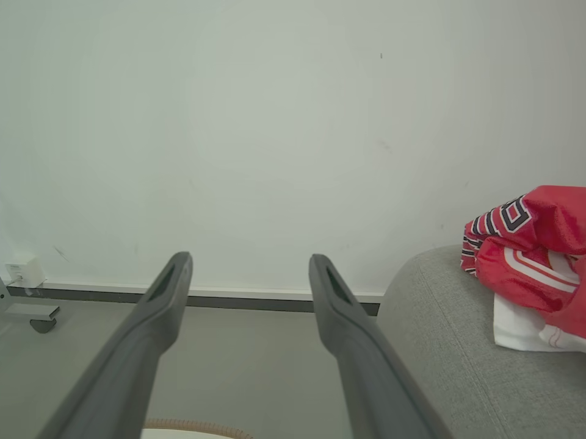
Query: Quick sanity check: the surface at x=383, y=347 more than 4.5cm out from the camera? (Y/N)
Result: Y
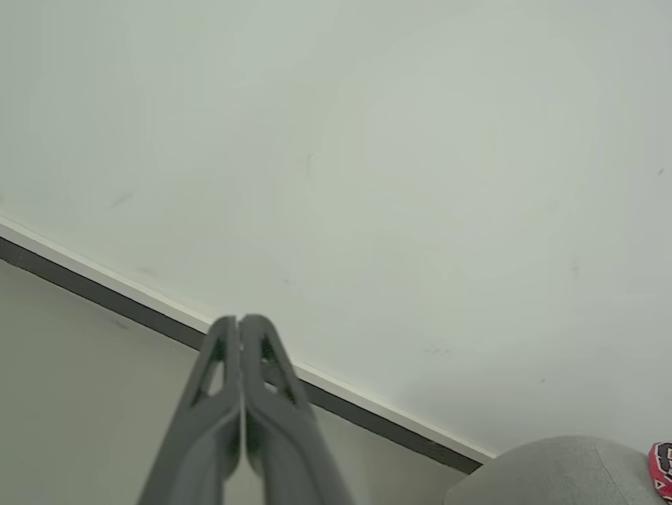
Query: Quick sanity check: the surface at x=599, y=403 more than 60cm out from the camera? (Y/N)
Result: Y
